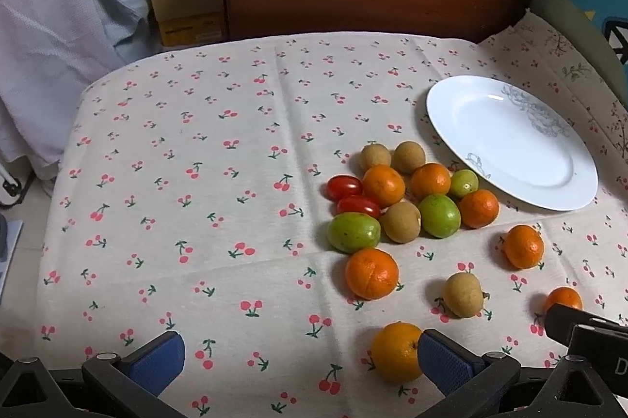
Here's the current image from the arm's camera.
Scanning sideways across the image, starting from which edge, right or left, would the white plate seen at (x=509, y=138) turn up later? left
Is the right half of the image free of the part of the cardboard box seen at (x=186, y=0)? yes
